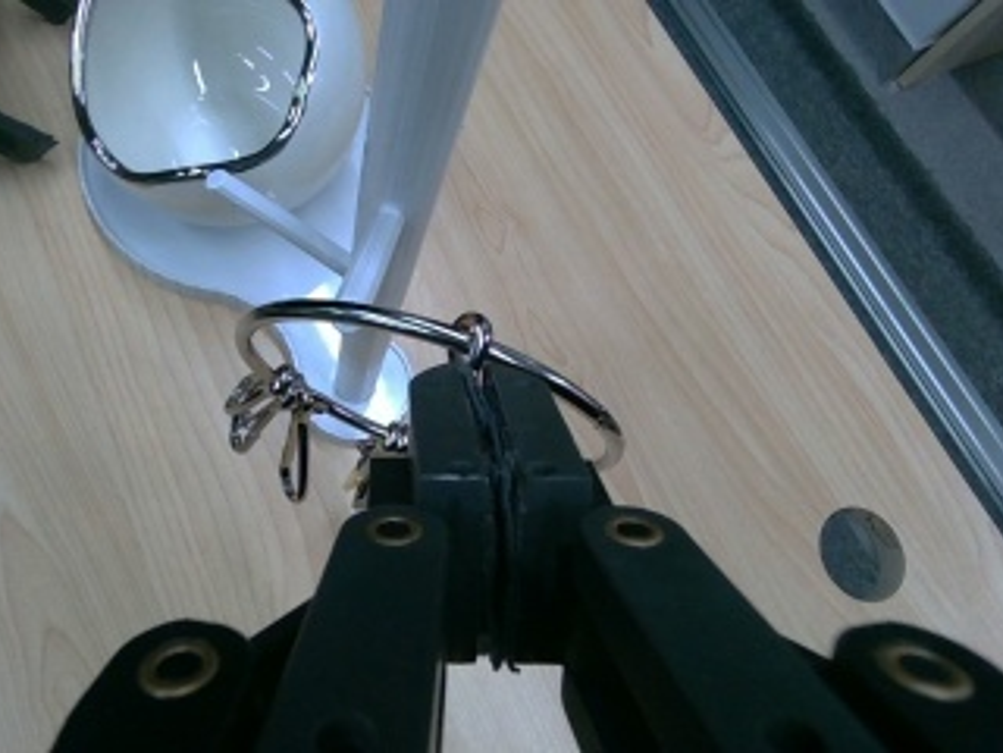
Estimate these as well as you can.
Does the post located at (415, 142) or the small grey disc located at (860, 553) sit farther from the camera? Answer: the small grey disc
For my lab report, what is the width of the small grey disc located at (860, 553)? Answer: 5.0cm
